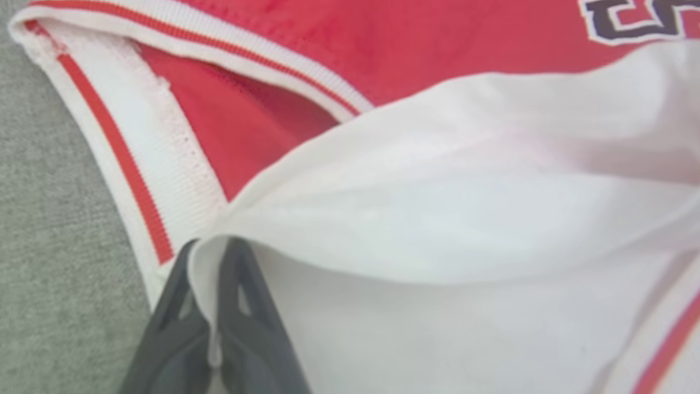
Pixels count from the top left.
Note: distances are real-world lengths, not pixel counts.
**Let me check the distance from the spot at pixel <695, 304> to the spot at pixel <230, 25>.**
128 millimeters.

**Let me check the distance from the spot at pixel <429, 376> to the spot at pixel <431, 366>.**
2 millimeters.

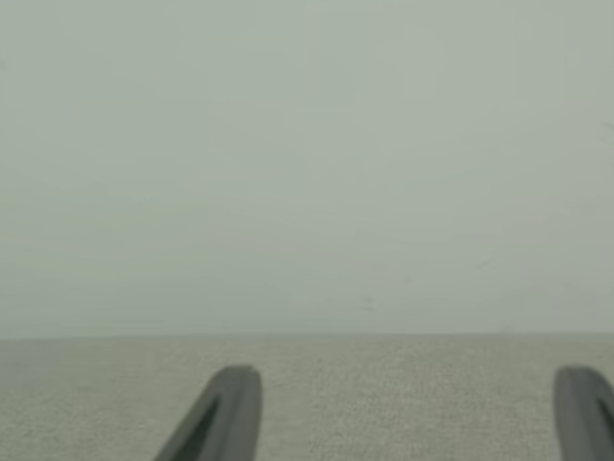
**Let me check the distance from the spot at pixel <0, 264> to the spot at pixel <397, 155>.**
423 millimeters.

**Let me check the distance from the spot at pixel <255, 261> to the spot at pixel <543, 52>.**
315 millimeters.

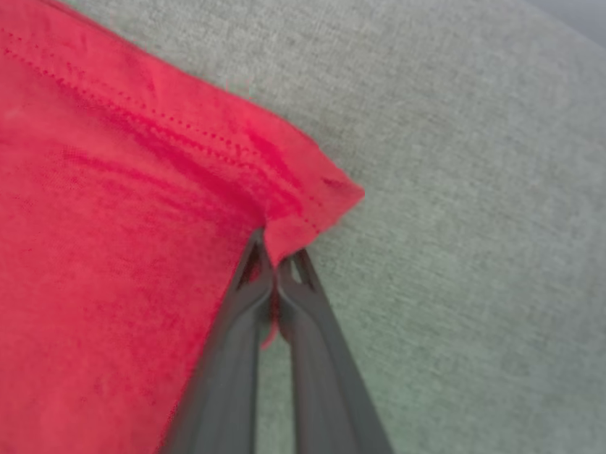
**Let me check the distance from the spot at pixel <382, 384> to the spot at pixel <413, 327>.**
22 millimeters.

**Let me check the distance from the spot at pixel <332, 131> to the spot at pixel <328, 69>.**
22 millimeters.

